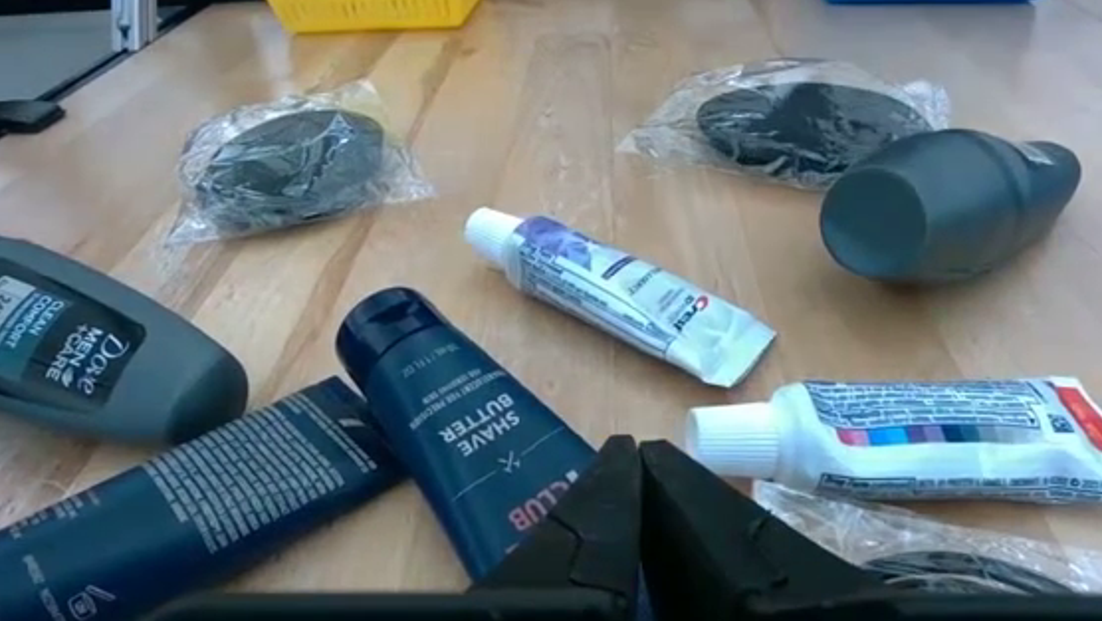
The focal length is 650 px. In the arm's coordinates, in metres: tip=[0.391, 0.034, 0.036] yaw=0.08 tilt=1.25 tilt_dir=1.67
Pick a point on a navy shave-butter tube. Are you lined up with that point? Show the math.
Navy shave-butter tube: at (185, 518)
Where the gripper would land if lowered vertically: (633, 598)
Offset right in the picture ≈ -0.094 m
Offset up in the picture ≈ 0.011 m
Picture right, in the arm's axes = (cos(yaw), sin(yaw)) = (cos(0.08), sin(0.08)) = (0.997, 0.080)
Picture up, in the arm's axes = (-sin(yaw), cos(yaw)) = (-0.080, 0.997)
Move = offset right × picture right + offset up × picture up = -0.094 × (0.997, 0.080) + 0.011 × (-0.080, 0.997) = (-0.095, 0.003) m
New position = tip + move = (0.391, 0.034) + (-0.095, 0.003) = (0.296, 0.037) m
Length of the move = √((-0.095)² + 0.003²) = 0.095 m
Lined up (within 0.02 m)? 0.095 ≥ 0.02, so no
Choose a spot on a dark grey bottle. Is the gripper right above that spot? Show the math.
Dark grey bottle: at (948, 201)
Where the gripper would land if lowered vertically: (633, 598)
Offset right in the picture ≈ 0.091 m
Offset up in the picture ≈ 0.085 m
Picture right, in the arm's axes = (cos(yaw), sin(yaw)) = (cos(0.08), sin(0.08)) = (0.997, 0.080)
Picture up, in the arm's axes = (-sin(yaw), cos(yaw)) = (-0.080, 0.997)
Move = offset right × picture right + offset up × picture up = 0.091 × (0.997, 0.080) + 0.085 × (-0.080, 0.997) = (0.084, 0.092) m
New position = tip + move = (0.391, 0.034) + (0.084, 0.092) = (0.475, 0.126) m
Length of the move = √(0.084² + 0.092²) = 0.125 m
Lined up (within 0.02 m)? 0.125 ≥ 0.02, so no
